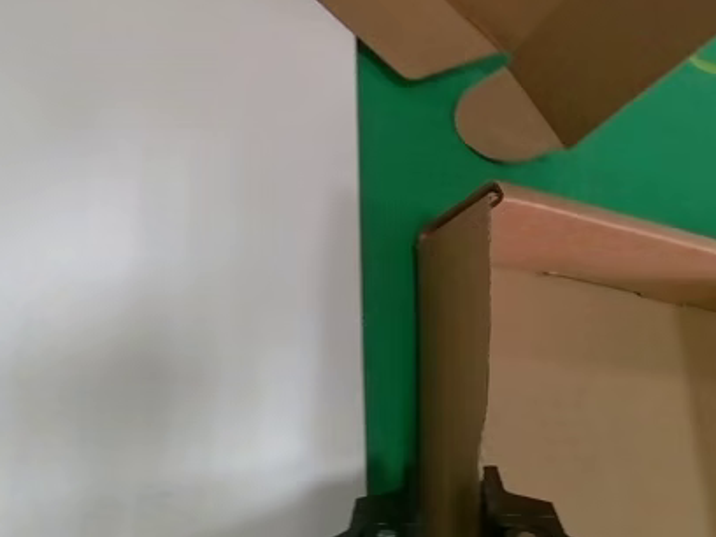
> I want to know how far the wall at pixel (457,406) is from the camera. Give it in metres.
Looks like 0.200 m.
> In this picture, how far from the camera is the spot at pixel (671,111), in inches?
Roughly 14.3 in.
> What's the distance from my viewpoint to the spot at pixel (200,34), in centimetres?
Looks like 24.5 cm.
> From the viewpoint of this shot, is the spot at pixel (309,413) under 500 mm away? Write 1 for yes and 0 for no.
1
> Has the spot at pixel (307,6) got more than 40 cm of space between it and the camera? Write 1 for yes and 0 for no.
0
